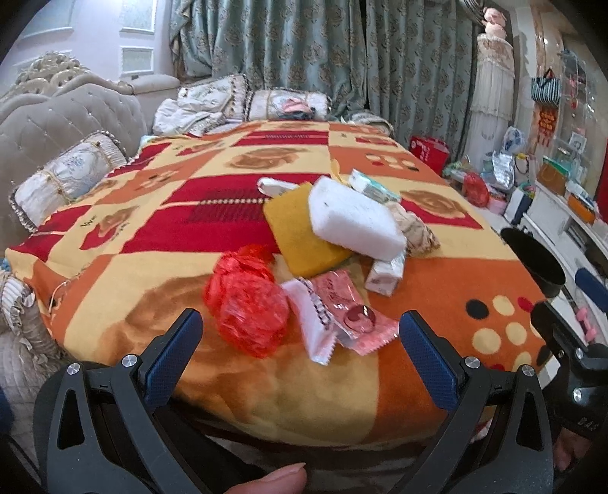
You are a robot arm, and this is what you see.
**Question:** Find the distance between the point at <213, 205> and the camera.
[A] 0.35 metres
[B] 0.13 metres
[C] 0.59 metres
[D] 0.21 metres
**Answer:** A

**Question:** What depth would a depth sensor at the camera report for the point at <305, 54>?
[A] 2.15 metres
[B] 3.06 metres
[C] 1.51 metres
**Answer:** C

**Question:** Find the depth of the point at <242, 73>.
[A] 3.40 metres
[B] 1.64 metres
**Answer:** B

